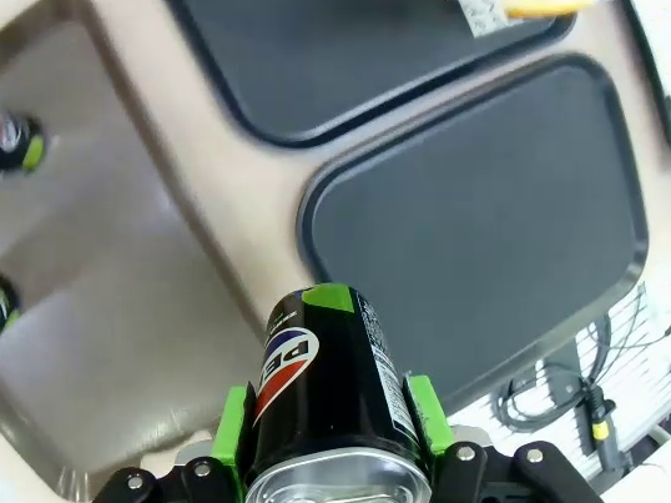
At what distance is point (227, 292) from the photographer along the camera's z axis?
351 mm

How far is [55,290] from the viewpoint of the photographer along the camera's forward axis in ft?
1.054

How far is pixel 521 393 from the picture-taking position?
621 mm

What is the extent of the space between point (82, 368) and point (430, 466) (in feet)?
1.136

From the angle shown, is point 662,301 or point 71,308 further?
point 662,301

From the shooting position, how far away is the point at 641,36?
1.129 feet

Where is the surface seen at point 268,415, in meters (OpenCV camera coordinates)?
(-0.018, 0.045, 0.117)

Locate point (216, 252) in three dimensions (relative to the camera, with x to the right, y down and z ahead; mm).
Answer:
(-92, 1, 343)

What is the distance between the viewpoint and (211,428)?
14.83 inches

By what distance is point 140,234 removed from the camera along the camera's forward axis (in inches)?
12.83

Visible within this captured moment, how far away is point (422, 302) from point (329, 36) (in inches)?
9.11

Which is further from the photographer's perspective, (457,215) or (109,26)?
(457,215)

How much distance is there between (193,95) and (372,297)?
8.47 inches

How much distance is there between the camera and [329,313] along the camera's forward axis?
0.163 metres

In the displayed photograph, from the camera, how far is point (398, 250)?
1.215ft

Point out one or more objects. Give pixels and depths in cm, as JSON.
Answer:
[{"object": "slim glossy black can", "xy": [321, 367], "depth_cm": 13.1}]

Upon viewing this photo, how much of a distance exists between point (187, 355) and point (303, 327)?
0.237 m
